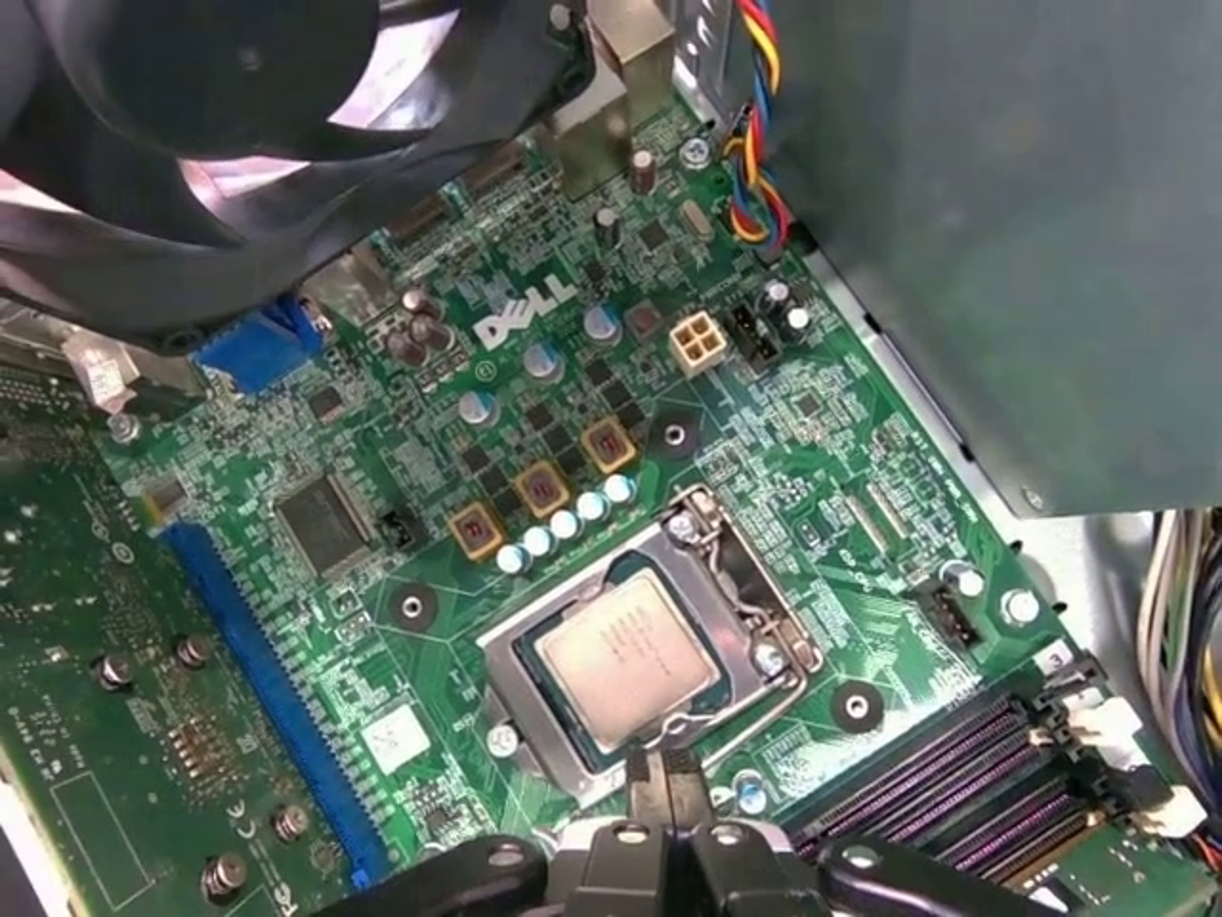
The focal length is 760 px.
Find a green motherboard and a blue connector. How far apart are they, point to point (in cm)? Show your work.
Green motherboard: at (604, 409), depth: about 18.5 cm
Blue connector: at (277, 339), depth: about 17.7 cm
Gap across the image: about 7.8 cm
Depth gap = 18.5 - 17.7 = 0.8 cm
Distance = sqrt(gap across the image^2 + depth gap^2) = sqrt(7.8^2 + 0.8^2) = 7.8 cm
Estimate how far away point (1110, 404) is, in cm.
12.7
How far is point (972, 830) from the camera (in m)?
0.163
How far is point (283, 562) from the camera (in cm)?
18.6
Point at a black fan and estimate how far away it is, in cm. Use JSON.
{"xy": [121, 90], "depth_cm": 8.7}
